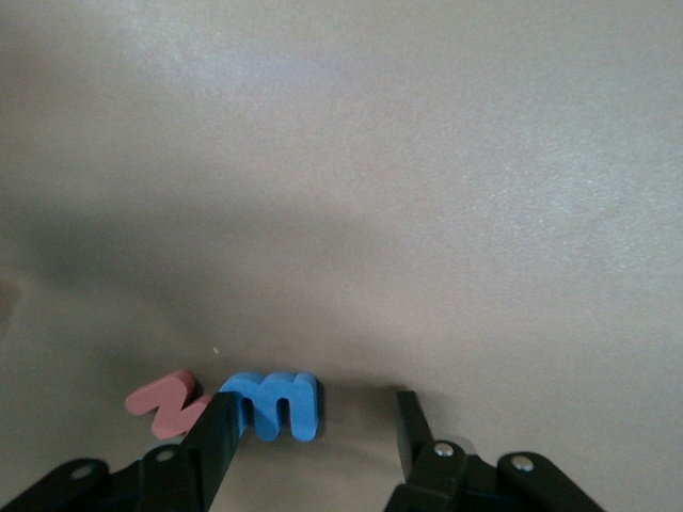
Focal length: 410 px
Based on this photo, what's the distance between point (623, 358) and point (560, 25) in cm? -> 11.9
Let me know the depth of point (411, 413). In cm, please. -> 13.4
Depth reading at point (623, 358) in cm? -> 14.8
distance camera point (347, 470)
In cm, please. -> 16.0
